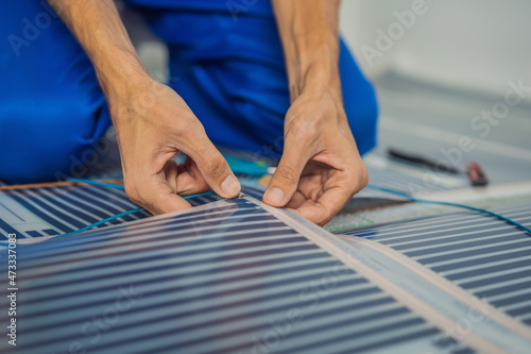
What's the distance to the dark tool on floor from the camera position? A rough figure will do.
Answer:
The depth is 4 feet.
